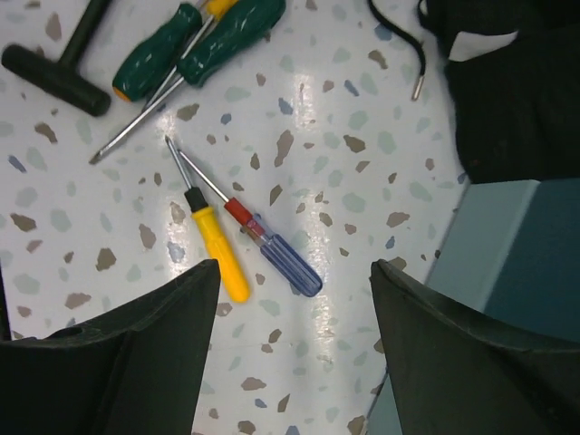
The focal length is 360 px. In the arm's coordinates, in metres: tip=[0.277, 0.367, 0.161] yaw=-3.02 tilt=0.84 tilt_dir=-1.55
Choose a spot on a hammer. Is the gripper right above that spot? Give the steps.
Hammer: at (57, 77)
Going straight down, the gripper lands at: (276, 238)
Gap right in the picture ≈ -0.161 m
Gap up in the picture ≈ 0.120 m
Picture right, in the arm's axes = (cos(yaw), sin(yaw)) = (cos(-3.02), sin(-3.02)) = (-0.993, -0.121)
Picture up, in the arm's axes = (-sin(yaw), cos(yaw)) = (0.121, -0.993)
Move = gap right × picture right + gap up × picture up = -0.161 × (-0.993, -0.121) + 0.120 × (0.121, -0.993) = (0.174, -0.100) m
New position = tip + move = (0.277, 0.367) + (0.174, -0.100) = (0.451, 0.267) m
Distance to move = √(0.174² + (-0.100)²) = 0.201 m
Lined up (within 0.02 m)? 0.201 ≥ 0.02, so no
